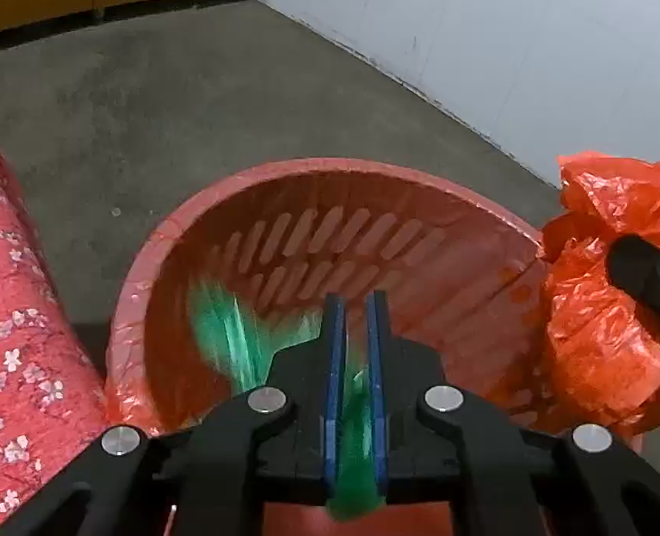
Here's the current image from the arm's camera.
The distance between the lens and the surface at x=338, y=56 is 60.5 inches.
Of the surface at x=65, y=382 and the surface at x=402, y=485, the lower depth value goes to the surface at x=402, y=485.
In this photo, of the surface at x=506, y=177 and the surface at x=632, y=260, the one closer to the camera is the surface at x=632, y=260.
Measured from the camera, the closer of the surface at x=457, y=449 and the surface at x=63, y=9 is the surface at x=457, y=449.
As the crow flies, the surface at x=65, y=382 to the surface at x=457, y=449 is 6.6 inches.
